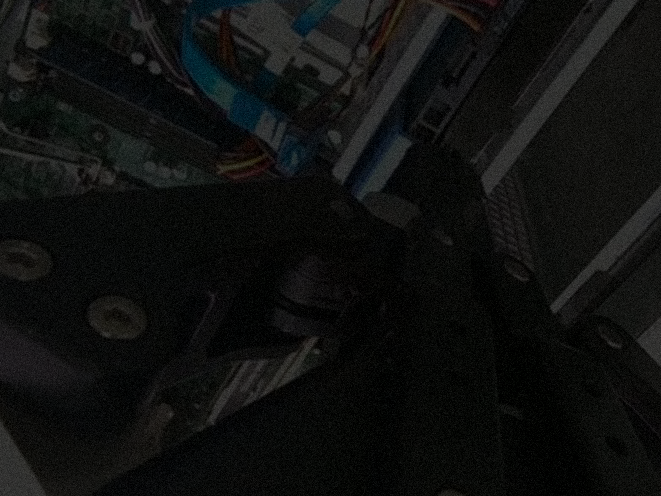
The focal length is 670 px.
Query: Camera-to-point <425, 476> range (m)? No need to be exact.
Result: 0.06 metres
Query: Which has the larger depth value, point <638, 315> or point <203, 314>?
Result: Point <638, 315>
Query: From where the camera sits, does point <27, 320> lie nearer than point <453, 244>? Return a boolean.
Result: True
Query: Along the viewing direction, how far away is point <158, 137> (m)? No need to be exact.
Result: 0.35 metres
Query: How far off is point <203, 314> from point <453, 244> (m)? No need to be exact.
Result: 0.05 metres
